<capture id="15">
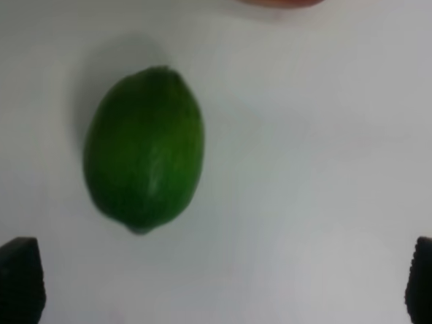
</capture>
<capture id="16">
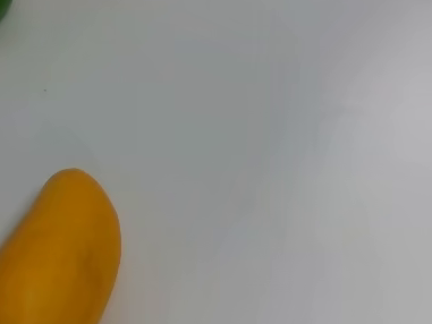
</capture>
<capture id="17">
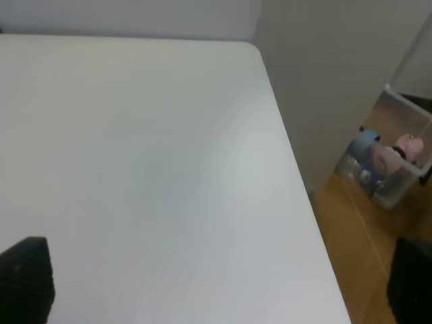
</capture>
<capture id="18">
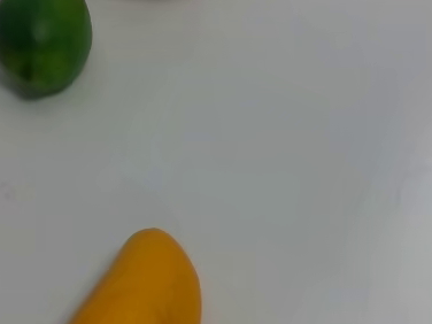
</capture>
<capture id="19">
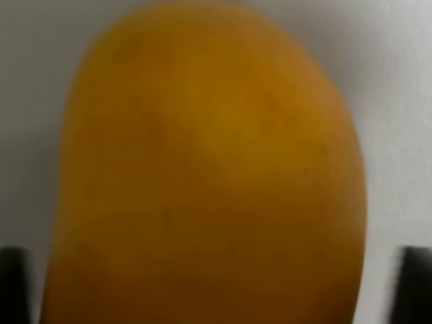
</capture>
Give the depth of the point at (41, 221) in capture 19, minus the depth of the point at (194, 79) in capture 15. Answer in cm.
-10.6
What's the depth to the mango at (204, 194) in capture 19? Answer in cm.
8.2
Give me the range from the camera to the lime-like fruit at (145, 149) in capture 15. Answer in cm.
19.8
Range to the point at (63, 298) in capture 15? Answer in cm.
26.3
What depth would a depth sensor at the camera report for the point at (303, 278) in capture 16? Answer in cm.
38.7
